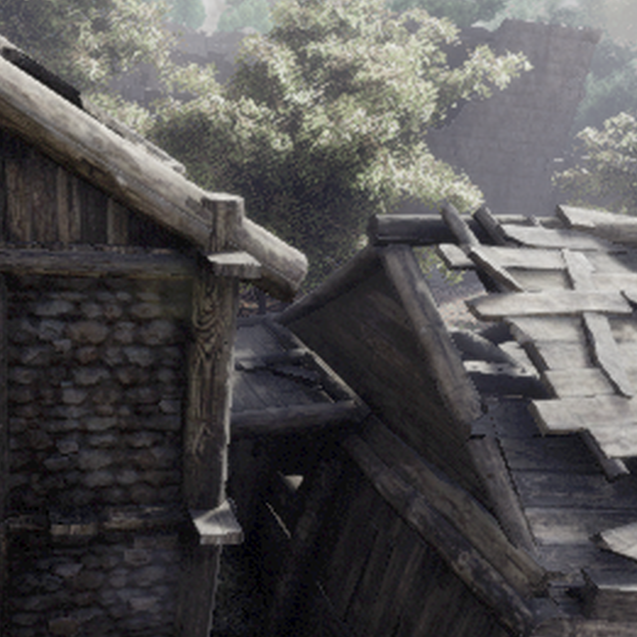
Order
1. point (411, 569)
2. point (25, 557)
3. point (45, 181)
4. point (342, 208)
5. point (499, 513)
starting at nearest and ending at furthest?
point (45, 181) < point (25, 557) < point (499, 513) < point (411, 569) < point (342, 208)

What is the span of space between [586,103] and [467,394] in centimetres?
4020

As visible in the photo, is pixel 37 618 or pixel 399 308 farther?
pixel 399 308

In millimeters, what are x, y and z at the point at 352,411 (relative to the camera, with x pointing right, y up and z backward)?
(449, -1469, -12276)

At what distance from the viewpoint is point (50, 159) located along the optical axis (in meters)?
7.18

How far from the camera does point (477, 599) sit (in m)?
9.05

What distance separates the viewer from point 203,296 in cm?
798

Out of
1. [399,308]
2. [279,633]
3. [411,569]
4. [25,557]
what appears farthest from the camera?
[279,633]

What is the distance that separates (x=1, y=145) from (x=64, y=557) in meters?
4.47

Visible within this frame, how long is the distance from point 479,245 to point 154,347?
4.81m

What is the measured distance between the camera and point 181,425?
8.41 m

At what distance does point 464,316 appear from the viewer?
1109 inches

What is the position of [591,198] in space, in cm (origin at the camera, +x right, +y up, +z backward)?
(1118, 480, -3746)

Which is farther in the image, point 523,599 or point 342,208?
point 342,208

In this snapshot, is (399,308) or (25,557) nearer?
(25,557)

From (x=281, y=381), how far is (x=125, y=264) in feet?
20.2

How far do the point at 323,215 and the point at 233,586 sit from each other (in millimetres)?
8405

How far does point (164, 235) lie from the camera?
7847mm

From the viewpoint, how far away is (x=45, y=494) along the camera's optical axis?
793 cm

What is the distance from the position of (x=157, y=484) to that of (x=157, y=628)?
2.03m

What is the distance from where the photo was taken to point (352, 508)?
11.9 m

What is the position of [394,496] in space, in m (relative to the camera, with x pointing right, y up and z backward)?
(0.95, -2.43, -10.71)

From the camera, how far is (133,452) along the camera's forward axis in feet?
27.1
